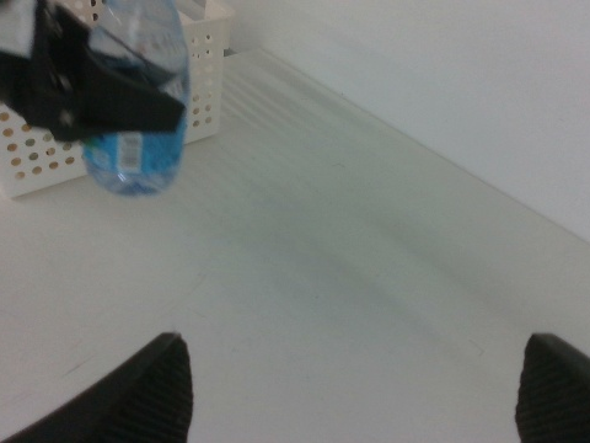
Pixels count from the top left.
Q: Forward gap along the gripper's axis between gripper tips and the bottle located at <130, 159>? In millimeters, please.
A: Approx. 240 mm.
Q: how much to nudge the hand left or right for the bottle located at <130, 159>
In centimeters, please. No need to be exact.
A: Left by 13 cm.
